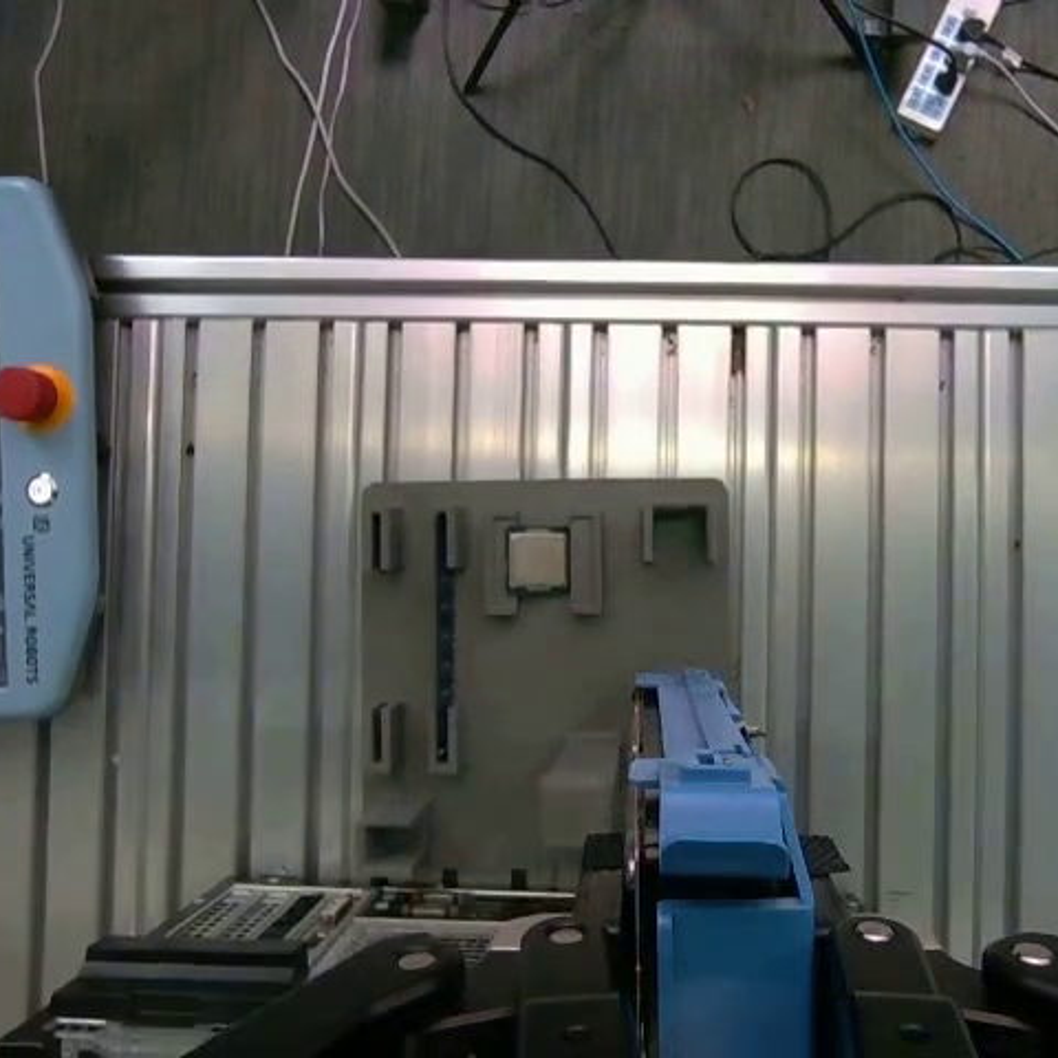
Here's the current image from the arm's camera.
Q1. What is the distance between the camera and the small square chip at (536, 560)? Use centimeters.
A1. About 48.4 centimeters.

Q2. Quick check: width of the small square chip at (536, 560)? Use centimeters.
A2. Somewhere near 3.3 centimeters.

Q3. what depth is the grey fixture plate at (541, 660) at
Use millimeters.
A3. It's 490 millimeters away.

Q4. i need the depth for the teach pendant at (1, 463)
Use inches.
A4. About 18.5 inches.

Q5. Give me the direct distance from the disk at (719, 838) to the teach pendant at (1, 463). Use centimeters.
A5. ~50.7 centimeters

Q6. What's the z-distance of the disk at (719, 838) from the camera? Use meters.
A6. Around 0.125 meters.

